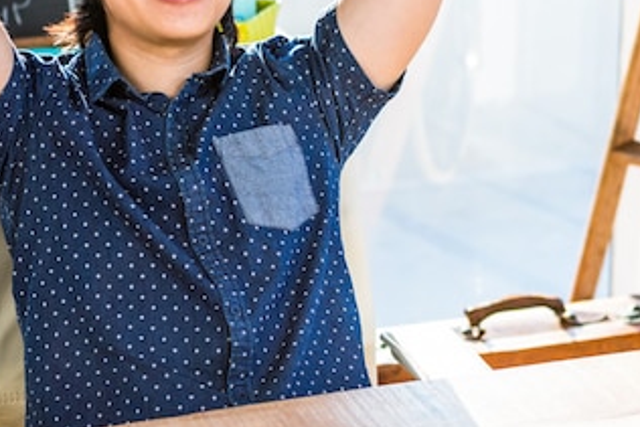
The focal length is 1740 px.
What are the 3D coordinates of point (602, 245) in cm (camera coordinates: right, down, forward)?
(50, 6, 307)

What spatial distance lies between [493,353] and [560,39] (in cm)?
118

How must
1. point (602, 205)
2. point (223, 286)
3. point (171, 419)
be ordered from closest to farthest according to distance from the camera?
1. point (171, 419)
2. point (223, 286)
3. point (602, 205)

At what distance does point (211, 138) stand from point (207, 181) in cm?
5

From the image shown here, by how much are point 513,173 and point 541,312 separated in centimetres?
95

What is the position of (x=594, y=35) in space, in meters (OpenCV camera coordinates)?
(0.53, -0.35, 3.36)

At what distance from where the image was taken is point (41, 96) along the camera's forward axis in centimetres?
187

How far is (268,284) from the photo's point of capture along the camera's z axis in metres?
1.85

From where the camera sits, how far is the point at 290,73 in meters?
1.94

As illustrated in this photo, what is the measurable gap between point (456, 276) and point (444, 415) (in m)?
1.90

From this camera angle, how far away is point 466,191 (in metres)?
3.38

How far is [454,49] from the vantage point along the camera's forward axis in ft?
10.8

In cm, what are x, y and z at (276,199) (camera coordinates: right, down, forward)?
(-5, -2, 187)

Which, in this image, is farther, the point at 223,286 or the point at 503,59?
the point at 503,59

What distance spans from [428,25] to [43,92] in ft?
1.45

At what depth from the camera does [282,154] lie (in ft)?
6.20

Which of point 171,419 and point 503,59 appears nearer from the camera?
point 171,419

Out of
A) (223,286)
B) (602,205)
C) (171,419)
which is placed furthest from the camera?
(602,205)

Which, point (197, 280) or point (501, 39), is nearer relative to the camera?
point (197, 280)

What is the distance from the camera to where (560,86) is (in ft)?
11.1

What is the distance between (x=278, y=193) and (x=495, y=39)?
152cm

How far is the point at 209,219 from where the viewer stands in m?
1.85

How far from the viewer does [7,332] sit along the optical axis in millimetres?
1831
